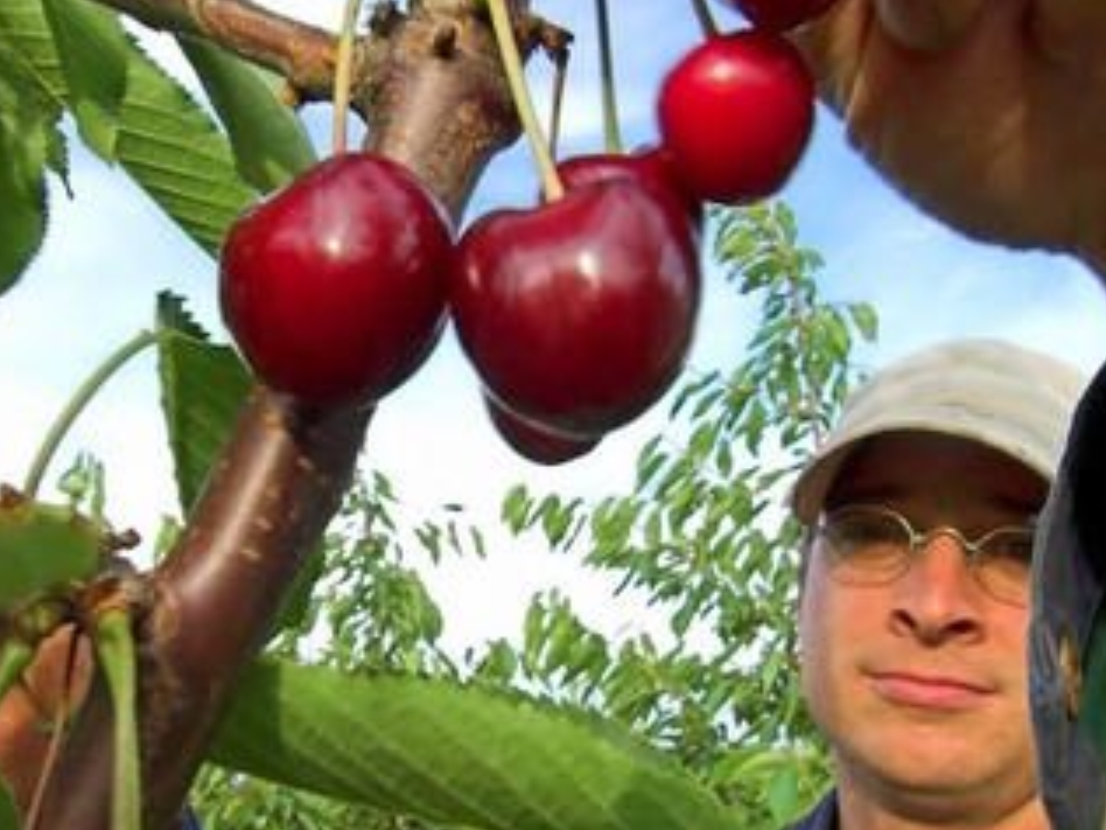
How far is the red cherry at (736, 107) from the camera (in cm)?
17.6
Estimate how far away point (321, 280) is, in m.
0.156
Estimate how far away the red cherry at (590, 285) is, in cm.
16.5
